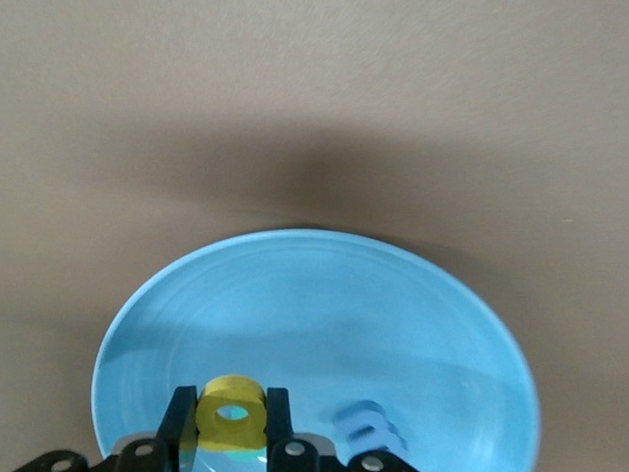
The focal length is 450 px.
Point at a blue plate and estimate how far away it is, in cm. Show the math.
Position in the image: (341, 319)
Opposite edges: (110, 325), (535, 394)
Span in pixels = sqrt((535 - 110)^2 + (394 - 325)^2) = 431 px
Actual span: about 17.9 cm
Distance from the camera = focal length * actual span / span in pixels = 450 * 17.9 / 431 = 18.7 cm
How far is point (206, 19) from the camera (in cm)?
17.9
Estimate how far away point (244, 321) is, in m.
0.210
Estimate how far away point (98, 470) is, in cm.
11.7
